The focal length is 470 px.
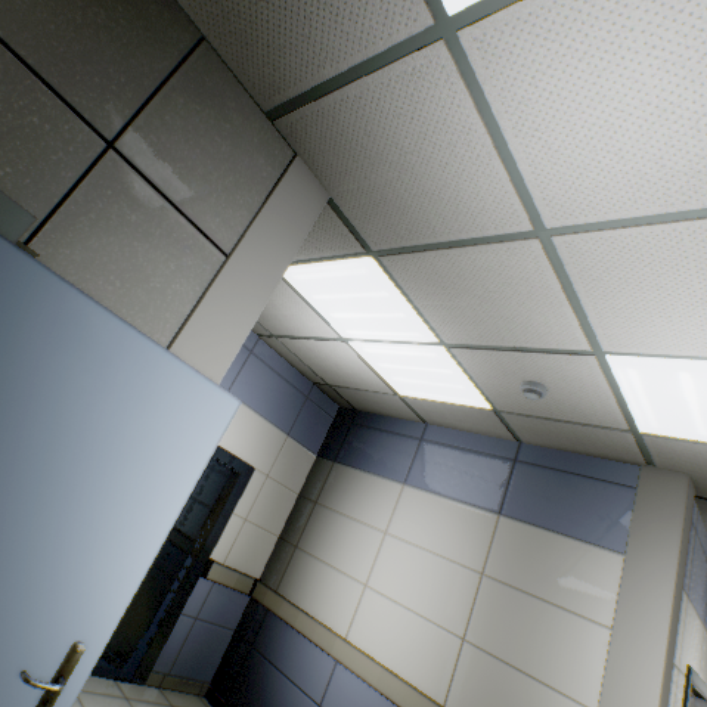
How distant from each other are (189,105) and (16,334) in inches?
46.8

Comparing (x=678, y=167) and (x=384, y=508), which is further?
(x=384, y=508)

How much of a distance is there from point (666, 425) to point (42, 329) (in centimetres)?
352

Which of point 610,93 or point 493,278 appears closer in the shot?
point 610,93

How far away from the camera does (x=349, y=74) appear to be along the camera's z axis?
185 cm

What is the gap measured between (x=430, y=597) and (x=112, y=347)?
3.65m

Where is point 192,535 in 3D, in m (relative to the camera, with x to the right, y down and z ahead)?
(-1.64, 1.81, 4.76)

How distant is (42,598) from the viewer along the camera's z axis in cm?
150

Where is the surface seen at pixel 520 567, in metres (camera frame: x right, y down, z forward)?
(1.29, 1.67, 3.99)

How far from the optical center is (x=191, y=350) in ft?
6.49

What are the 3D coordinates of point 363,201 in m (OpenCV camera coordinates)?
(0.05, -0.81, 2.47)

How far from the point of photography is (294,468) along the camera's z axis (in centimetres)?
558

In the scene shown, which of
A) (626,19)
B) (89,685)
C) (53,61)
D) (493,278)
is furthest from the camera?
(89,685)

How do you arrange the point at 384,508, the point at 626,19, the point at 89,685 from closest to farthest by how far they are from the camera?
the point at 626,19
the point at 89,685
the point at 384,508

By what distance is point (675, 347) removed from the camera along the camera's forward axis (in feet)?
8.31

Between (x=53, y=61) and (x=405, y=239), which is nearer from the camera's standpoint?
(x=53, y=61)

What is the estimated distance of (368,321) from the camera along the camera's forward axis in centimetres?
366

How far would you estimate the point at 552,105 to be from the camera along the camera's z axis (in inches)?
65.1

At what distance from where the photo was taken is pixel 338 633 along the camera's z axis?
4.48 metres

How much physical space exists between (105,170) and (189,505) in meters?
3.81

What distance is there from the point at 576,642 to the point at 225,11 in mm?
4309

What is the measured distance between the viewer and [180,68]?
73.9 inches

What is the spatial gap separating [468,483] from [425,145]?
3.41 meters
